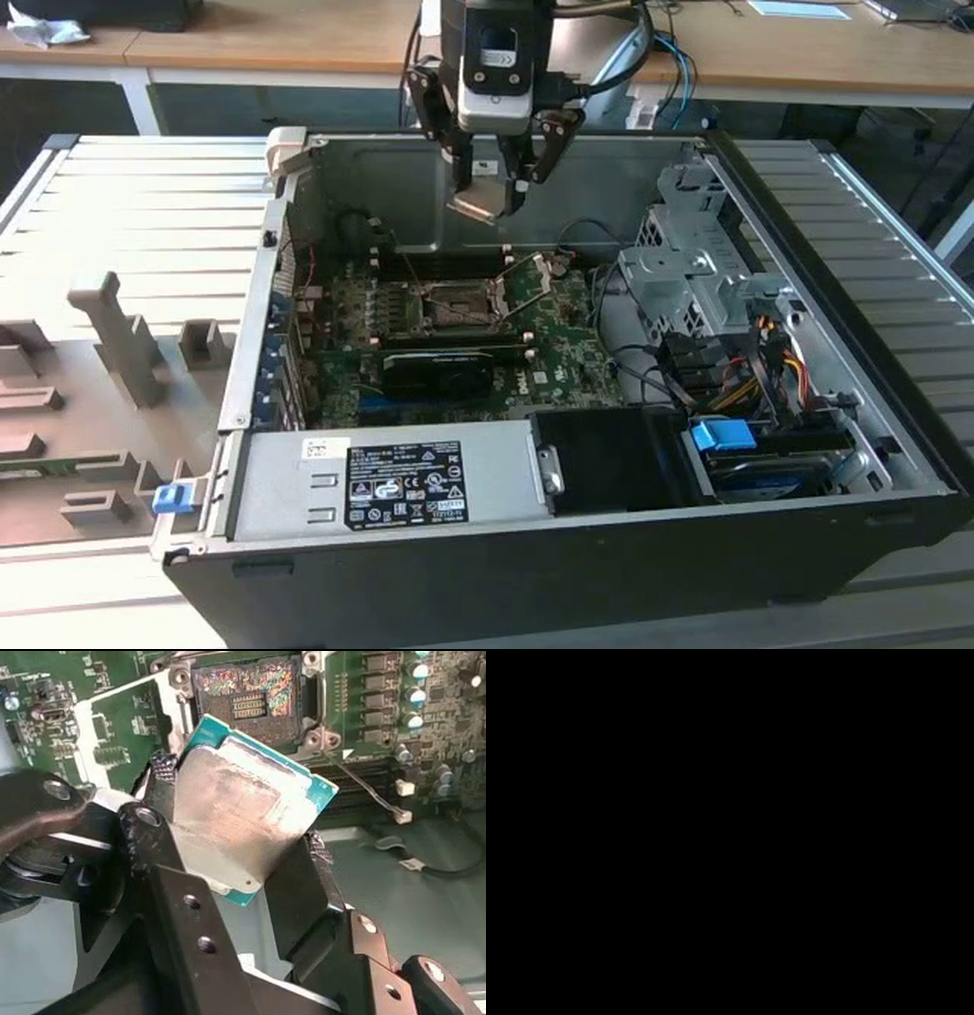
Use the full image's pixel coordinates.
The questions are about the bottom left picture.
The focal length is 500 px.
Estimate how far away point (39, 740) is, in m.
0.30
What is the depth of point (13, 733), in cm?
28.9
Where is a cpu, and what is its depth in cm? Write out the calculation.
Location: (238, 809)
Endpoints: (173, 781), (289, 844)
Apparent size = √((289 - 173)² + (844 - 781)²) = 132 px
Physical size ≈ 3.9 cm
Depth = focal length · physical size / apparent size = 500 · 3.9 / 132 = 14.8 cm
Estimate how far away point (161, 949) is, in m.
0.08
